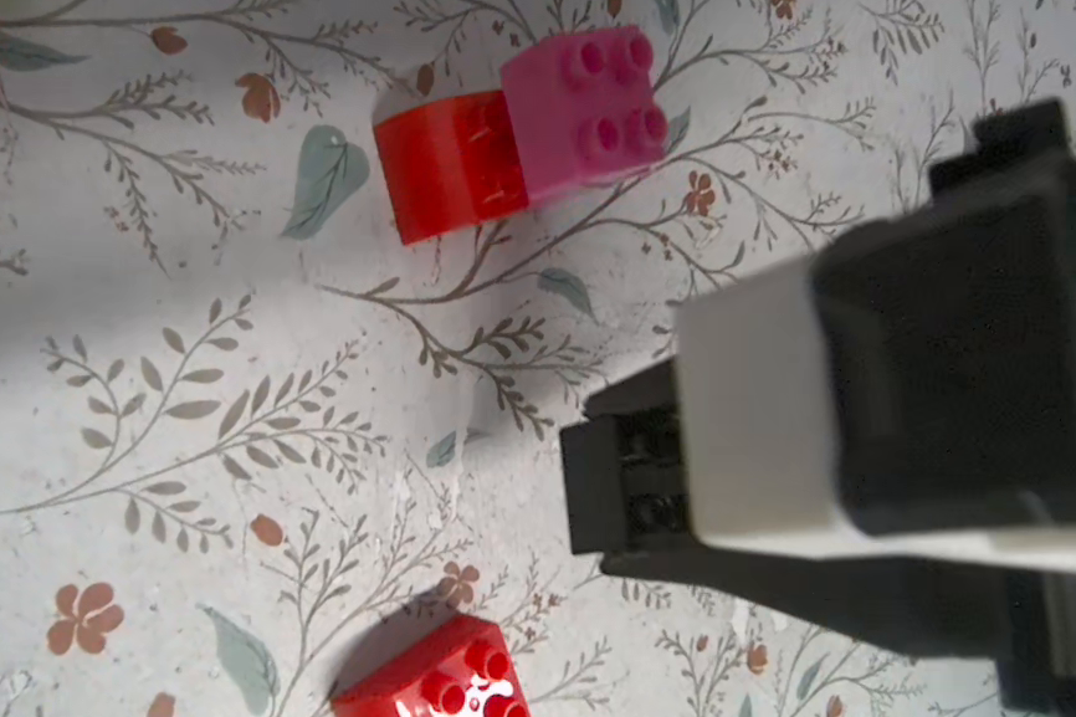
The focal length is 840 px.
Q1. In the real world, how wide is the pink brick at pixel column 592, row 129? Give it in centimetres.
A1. 3.5 centimetres.

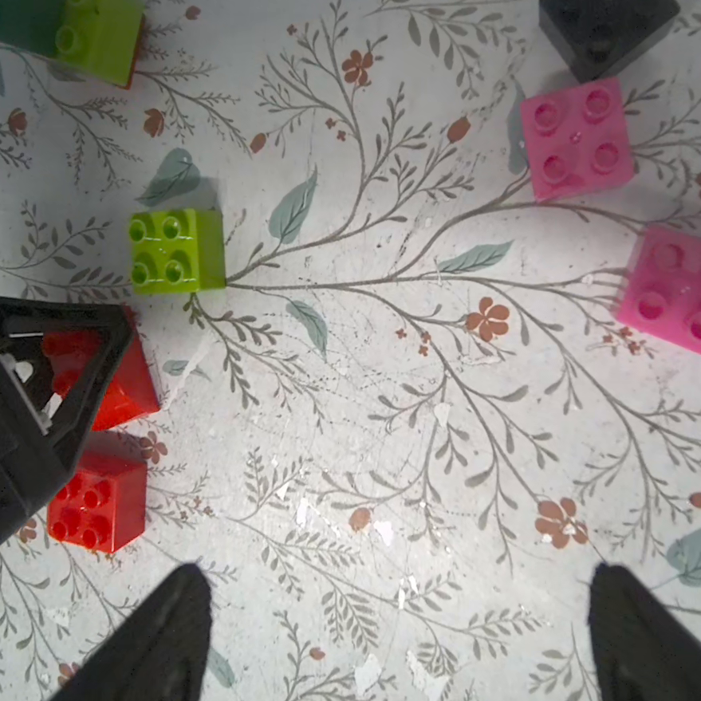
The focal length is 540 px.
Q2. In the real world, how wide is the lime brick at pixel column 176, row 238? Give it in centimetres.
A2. 3.6 centimetres.

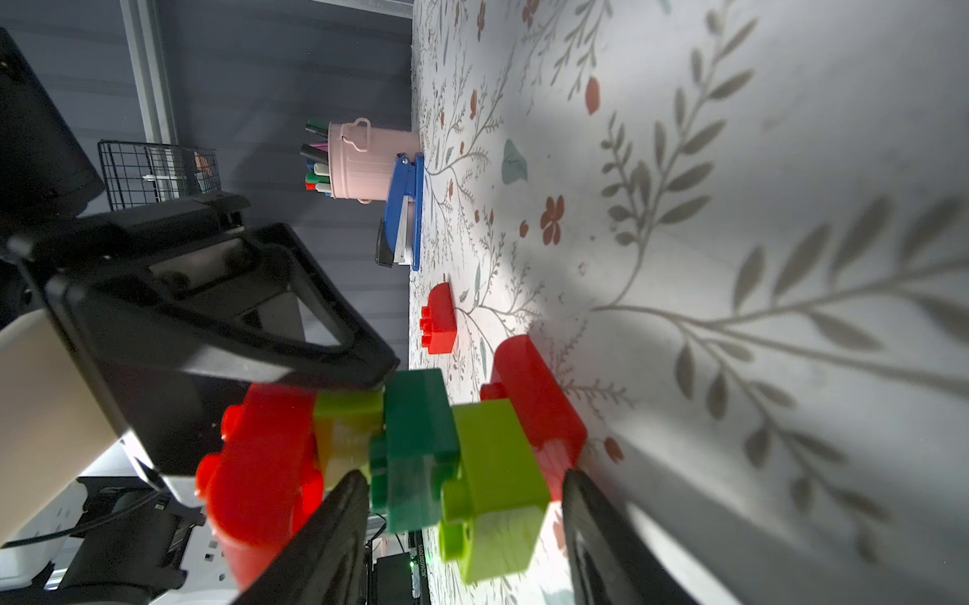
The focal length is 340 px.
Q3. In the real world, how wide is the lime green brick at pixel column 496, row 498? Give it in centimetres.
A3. 2.7 centimetres.

